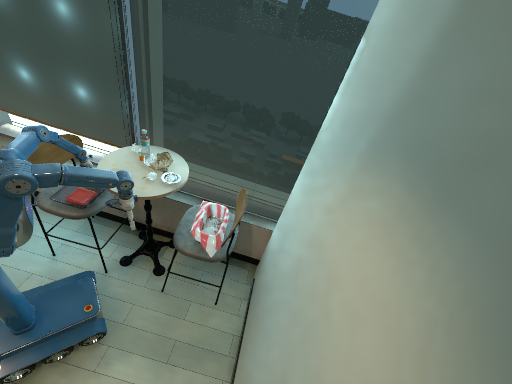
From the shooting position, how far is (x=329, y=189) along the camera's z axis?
0.925 metres

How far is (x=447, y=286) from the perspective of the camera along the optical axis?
0.314 metres

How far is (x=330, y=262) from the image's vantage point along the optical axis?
704 millimetres

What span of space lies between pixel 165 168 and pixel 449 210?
5.479 feet

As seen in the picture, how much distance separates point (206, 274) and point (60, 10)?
2262 millimetres

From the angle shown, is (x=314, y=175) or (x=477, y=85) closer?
(x=477, y=85)

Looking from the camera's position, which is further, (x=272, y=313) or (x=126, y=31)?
(x=126, y=31)

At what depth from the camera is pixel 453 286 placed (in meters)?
0.306

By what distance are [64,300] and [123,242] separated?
30.08 inches

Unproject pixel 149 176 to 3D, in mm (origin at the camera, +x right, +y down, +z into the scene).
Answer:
(-730, -106, 1623)

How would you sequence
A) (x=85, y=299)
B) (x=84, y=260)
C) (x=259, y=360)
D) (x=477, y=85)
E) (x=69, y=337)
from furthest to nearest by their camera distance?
1. (x=84, y=260)
2. (x=85, y=299)
3. (x=69, y=337)
4. (x=259, y=360)
5. (x=477, y=85)

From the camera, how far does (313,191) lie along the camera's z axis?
3.798 ft

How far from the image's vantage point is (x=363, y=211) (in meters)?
0.602

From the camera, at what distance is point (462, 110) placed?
1.256 feet

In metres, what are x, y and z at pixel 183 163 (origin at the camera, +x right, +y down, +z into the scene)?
(-0.567, -0.223, 1.852)

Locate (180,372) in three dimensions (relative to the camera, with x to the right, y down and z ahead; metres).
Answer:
(-0.558, 1.333, 1.749)

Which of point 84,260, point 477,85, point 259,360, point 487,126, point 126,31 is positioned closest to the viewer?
point 487,126

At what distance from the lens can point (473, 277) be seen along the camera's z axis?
0.285 meters

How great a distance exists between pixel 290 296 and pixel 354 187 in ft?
1.832

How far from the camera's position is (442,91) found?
0.446m

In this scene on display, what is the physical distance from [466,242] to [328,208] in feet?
1.841

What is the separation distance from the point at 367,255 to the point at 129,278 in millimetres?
2241

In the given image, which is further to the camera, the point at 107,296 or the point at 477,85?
the point at 107,296
